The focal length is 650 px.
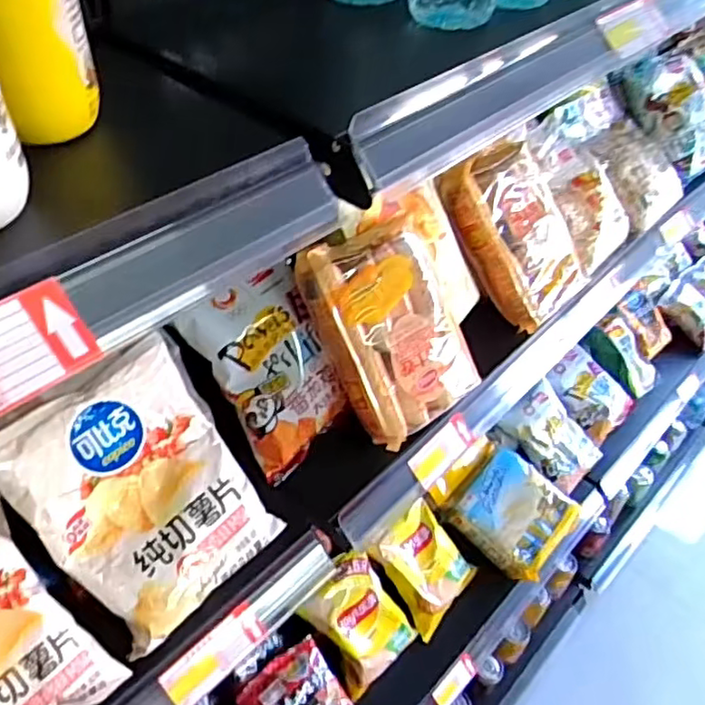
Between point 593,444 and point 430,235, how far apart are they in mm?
872

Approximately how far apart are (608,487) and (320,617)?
0.891 m

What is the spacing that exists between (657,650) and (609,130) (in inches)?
44.82

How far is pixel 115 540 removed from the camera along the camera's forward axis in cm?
54.1

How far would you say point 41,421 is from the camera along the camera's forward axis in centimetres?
50.9

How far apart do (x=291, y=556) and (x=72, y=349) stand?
406 mm

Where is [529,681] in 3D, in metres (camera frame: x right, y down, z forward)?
(0.419, 0.780, 1.566)

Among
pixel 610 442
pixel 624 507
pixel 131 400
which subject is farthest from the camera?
pixel 624 507

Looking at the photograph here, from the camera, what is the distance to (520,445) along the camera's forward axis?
133.6 cm

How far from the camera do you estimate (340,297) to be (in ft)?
2.047

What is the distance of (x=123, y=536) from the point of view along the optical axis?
1.785ft

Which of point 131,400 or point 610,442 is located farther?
point 610,442

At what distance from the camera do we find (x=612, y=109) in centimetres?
107.3

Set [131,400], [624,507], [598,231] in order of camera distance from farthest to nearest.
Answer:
[624,507] → [598,231] → [131,400]

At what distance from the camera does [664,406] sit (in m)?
1.602

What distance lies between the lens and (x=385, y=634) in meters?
1.064

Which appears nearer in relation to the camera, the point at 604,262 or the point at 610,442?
the point at 604,262

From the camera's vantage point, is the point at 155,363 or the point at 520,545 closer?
the point at 155,363

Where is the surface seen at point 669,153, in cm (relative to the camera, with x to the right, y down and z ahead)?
(52.5, -33.0, 109.0)

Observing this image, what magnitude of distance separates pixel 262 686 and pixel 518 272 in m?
0.706

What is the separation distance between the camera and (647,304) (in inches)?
66.79

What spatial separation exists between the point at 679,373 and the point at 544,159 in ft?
3.190

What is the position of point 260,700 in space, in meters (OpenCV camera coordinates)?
(-0.136, 0.514, 0.964)
